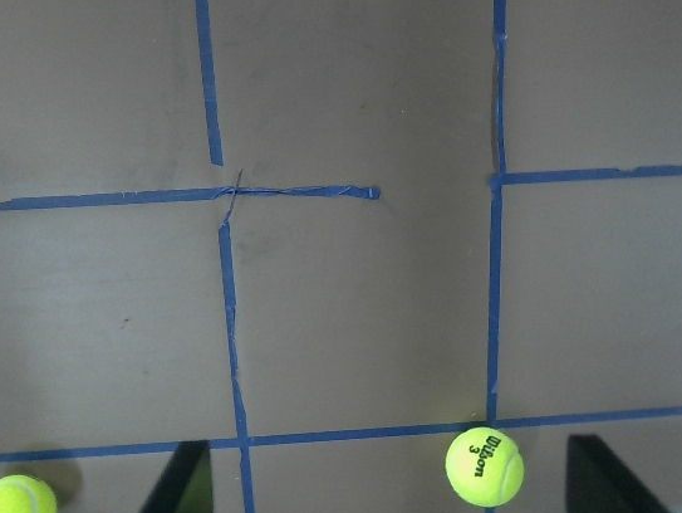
[INFO] the tennis ball at pixel (486, 465) depth: 51.4 cm
[INFO] distance camera to point (102, 434): 54.9 cm
[INFO] distance from the tennis ball at pixel (486, 465) to point (534, 154): 27.4 cm
[INFO] point (354, 238) depth from viewpoint: 51.2 cm
[INFO] point (578, 104) z-depth: 48.9 cm
[INFO] depth reading for point (519, 13): 46.8 cm
